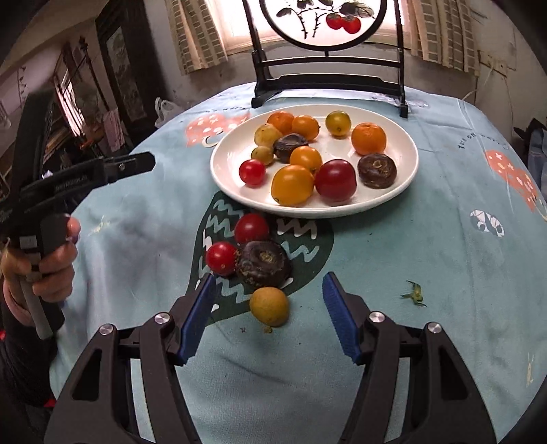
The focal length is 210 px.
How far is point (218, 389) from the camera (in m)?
0.111
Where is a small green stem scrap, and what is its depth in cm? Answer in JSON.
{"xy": [414, 294], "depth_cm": 12.4}
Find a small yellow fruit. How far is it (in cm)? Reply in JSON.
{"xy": [269, 306], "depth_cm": 12.9}
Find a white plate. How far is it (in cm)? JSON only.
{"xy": [407, 174], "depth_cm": 17.2}
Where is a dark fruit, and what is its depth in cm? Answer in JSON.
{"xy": [263, 263], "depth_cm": 15.3}
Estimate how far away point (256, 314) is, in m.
0.131
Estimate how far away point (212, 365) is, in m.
0.124
